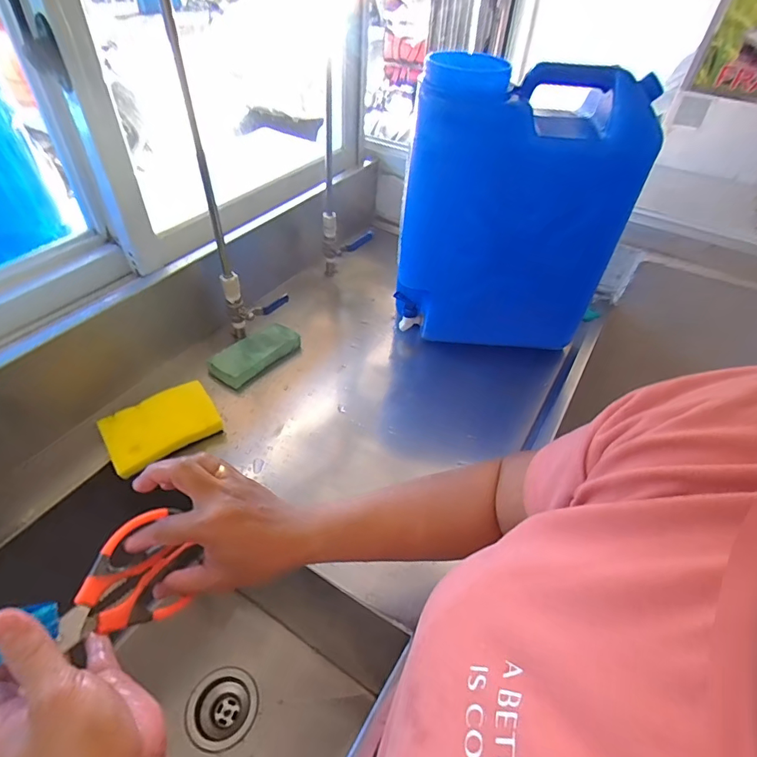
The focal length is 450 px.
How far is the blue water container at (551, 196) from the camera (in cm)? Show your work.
Edges: (543, 63), (543, 350)
Physical span ≈ 43.8 cm
Span in pixels = 350 - 63 = 287 px
Depth = focal length * physical span / span in pixels = 450 * 43.8 / 287 = 68.7 cm
